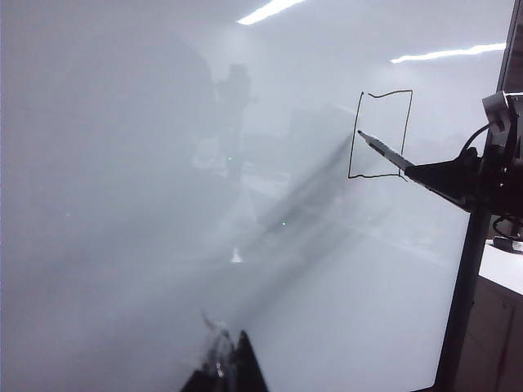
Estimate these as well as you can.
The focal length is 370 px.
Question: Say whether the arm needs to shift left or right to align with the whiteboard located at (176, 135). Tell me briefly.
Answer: Hmm, left.

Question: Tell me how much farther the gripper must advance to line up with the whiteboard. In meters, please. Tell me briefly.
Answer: 0.347 metres ahead.

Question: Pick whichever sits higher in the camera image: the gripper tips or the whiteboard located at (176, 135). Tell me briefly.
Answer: The whiteboard located at (176, 135) is higher in the camera image.

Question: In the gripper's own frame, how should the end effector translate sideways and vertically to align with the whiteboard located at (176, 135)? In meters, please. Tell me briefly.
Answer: Shift 0.101 metres to the left and 0.067 metres down.

